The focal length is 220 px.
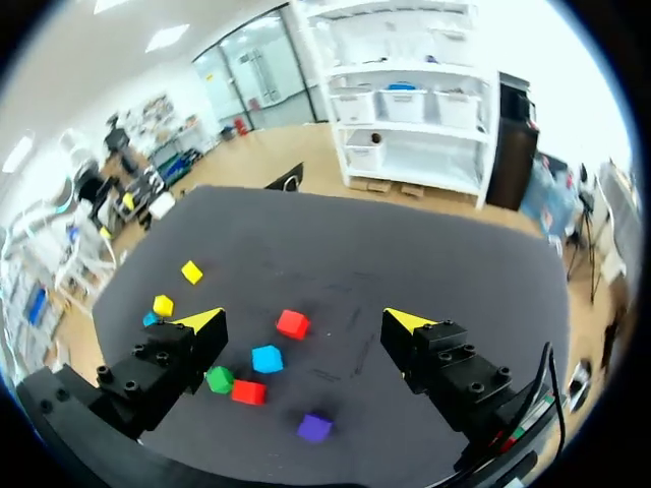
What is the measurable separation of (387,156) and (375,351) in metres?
1.74

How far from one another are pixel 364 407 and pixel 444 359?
210 mm

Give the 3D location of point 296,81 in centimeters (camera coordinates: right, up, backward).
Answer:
(-25.6, 266.9, -299.8)

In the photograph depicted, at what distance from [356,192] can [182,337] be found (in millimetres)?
1735

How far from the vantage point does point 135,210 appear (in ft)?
8.78

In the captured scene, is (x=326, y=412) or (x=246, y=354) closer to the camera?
(x=326, y=412)

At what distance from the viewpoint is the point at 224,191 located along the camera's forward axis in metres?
0.66

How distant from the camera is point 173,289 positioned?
406 mm

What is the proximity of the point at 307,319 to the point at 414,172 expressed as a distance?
150.8 centimetres

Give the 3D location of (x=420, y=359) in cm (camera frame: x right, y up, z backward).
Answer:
(4.3, -4.9, -6.7)

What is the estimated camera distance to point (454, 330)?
0.07 metres

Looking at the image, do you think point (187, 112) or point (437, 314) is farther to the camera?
point (187, 112)

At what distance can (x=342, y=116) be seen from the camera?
1278mm

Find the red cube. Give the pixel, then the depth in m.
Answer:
[293,323], 0.267 m

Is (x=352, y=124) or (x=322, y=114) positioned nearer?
(x=352, y=124)

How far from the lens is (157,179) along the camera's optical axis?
2.85 meters

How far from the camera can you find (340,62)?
5.046ft

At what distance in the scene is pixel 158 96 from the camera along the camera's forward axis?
291.9 cm
